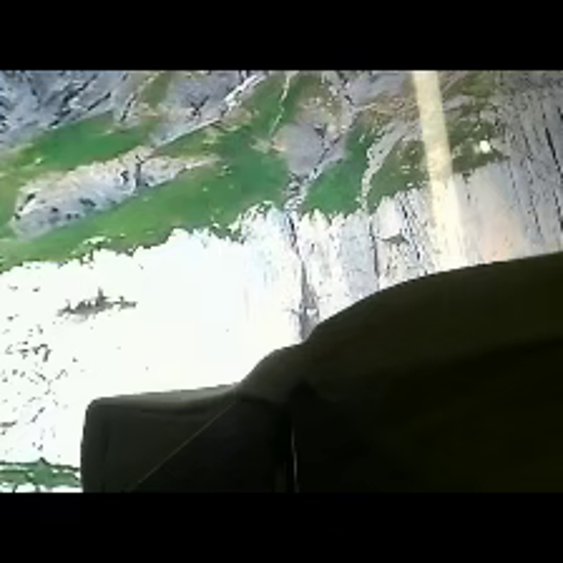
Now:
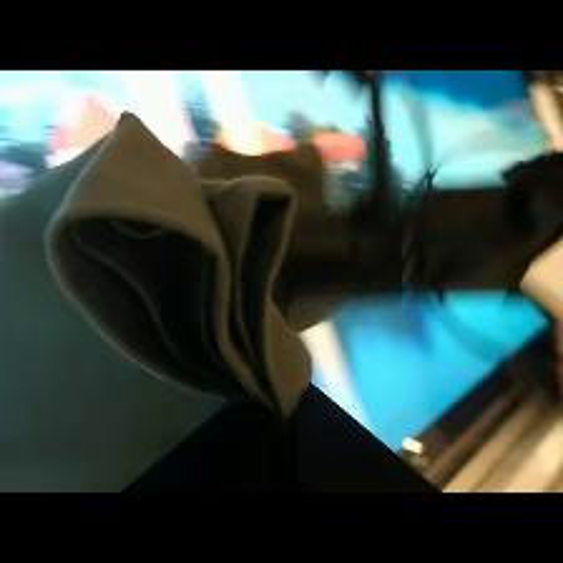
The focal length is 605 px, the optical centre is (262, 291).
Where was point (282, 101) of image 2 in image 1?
out of view
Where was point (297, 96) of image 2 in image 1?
out of view
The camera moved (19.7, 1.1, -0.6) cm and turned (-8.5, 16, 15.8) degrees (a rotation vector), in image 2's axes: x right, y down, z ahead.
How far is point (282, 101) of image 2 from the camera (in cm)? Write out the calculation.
Match in image 1: out of view, so can't triangulate
Estimated depth ≈ 52.3 cm
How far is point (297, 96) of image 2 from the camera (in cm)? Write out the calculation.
Match in image 1: out of view, so can't triangulate
Estimated depth ≈ 54.2 cm
